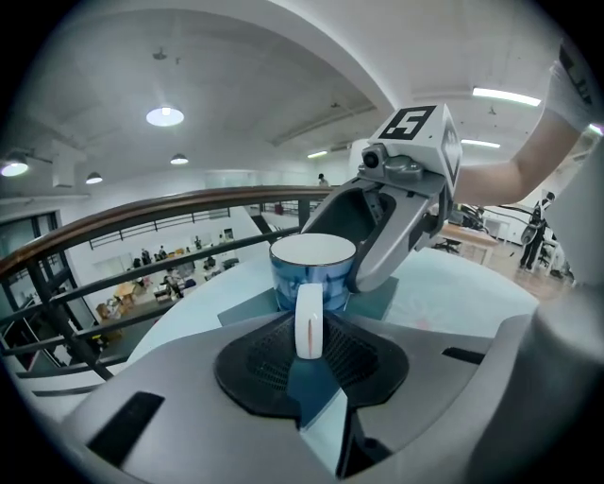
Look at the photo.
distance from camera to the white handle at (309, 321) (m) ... 0.09
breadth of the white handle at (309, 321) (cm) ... 2
